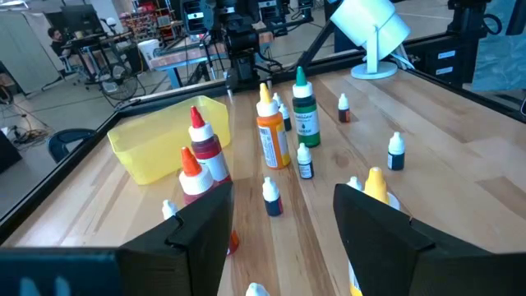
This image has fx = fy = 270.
> From the wrist camera's view, which side of the taller red bottle at (207,150) faces away from the gripper: left or right?
A. right
B. left
B. left
> Is the statement 'the orange cap at (192,168) is to the right of the gripper, as the camera sees it' true or false?
A. false
B. true
A. false
> Suppose something hits the orange cap at (192,168) on the side opposite the orange bottle at (271,124). Does the orange cap at (192,168) move left or right in the image?
A. left
B. right
B. right
